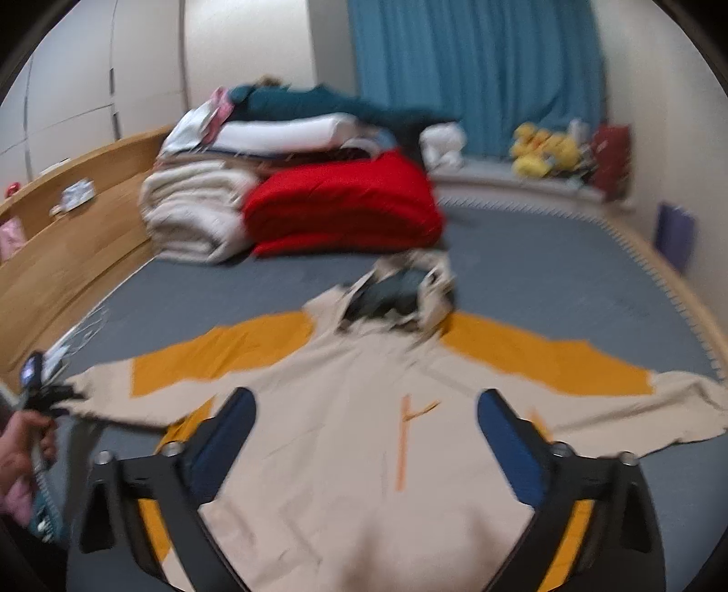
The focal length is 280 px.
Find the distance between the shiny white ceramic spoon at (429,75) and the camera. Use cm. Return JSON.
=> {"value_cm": null}
